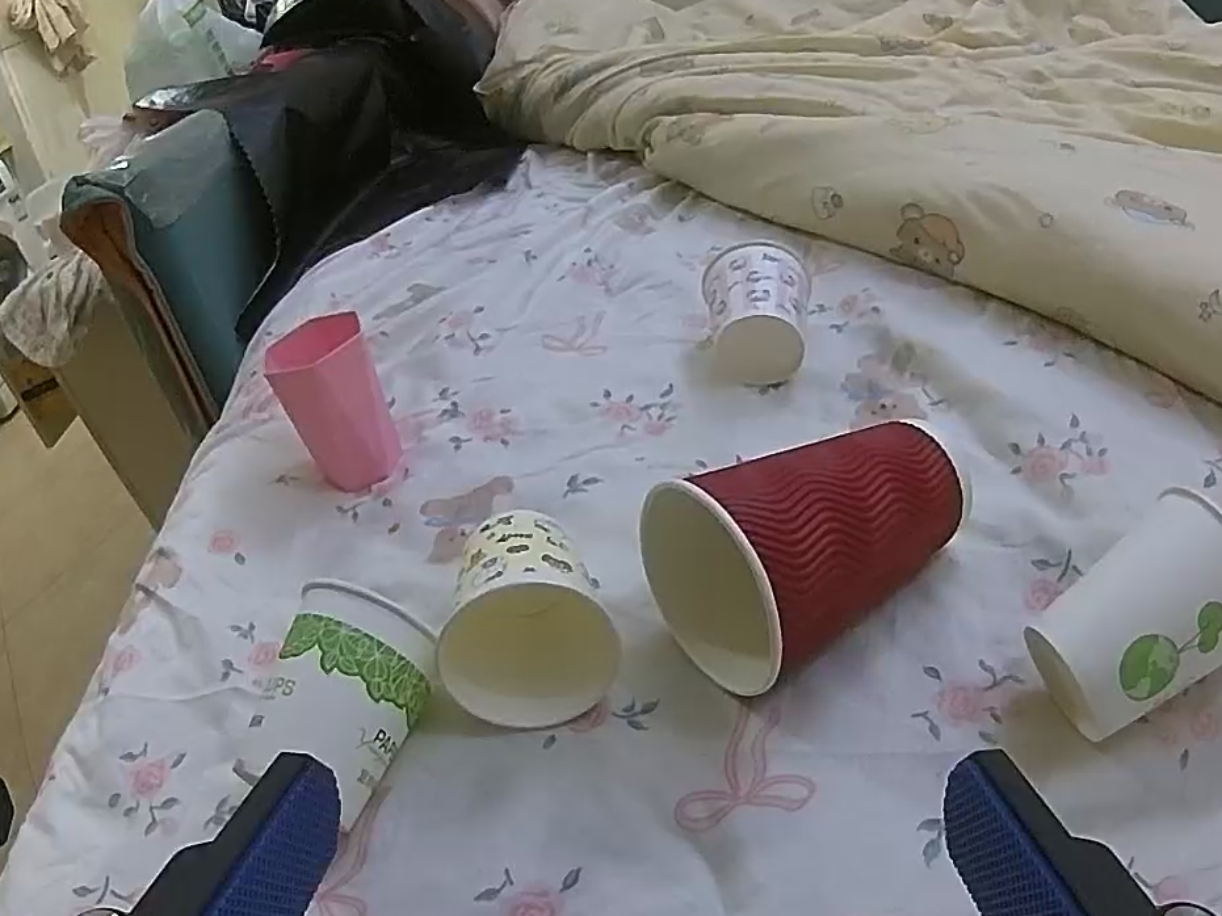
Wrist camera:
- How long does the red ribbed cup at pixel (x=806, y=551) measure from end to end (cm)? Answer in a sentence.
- The actual length of the red ribbed cup at pixel (x=806, y=551) is close to 13.6 cm.
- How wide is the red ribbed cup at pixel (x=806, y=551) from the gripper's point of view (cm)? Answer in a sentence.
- To grasp the red ribbed cup at pixel (x=806, y=551), the gripper must open about 7.6 cm.
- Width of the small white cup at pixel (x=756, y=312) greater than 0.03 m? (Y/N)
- Y
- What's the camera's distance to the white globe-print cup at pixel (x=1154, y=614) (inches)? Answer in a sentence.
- The estimated depth of the white globe-print cup at pixel (x=1154, y=614) from the camera is 9.3 in.
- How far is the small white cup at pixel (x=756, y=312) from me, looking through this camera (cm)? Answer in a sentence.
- The estimated depth of the small white cup at pixel (x=756, y=312) from the camera is 44.3 cm.
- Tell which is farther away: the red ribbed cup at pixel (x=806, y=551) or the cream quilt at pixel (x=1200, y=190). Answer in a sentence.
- Between the red ribbed cup at pixel (x=806, y=551) and the cream quilt at pixel (x=1200, y=190), the greater distance from the camera belongs to the cream quilt.
